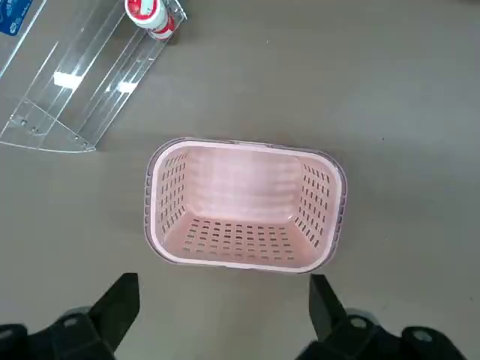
A ruler laid along the pink basket would read about 29.8 cm.
Side to side, the width of the pink basket is about 19.9 cm.
